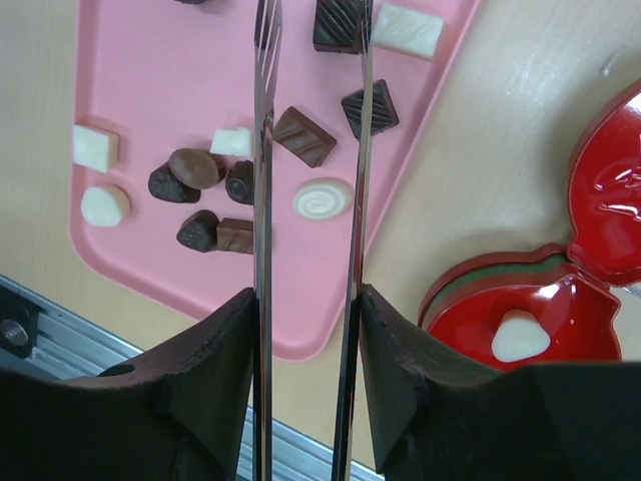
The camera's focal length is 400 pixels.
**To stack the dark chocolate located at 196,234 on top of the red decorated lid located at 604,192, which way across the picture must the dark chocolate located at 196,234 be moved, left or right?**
Right

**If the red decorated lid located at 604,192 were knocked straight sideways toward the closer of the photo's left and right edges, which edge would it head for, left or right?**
Right

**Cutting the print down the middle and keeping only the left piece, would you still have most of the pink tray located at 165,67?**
Yes

